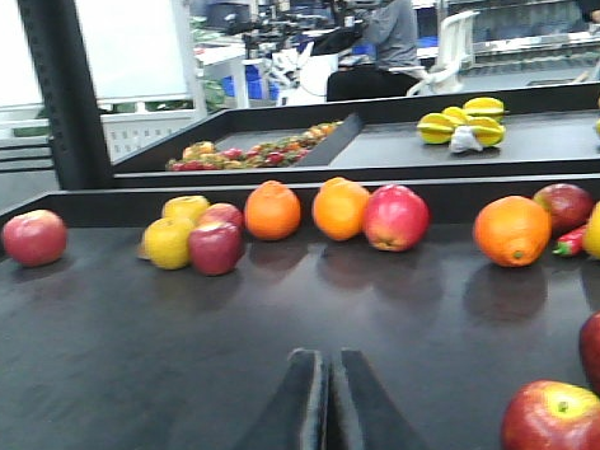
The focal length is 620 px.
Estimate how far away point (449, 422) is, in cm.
53.5
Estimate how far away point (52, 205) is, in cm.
117.7
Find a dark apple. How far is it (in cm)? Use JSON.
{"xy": [558, 431], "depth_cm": 40.6}
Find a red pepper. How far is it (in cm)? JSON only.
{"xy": [570, 243], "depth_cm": 81.5}
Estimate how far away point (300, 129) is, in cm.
183.9
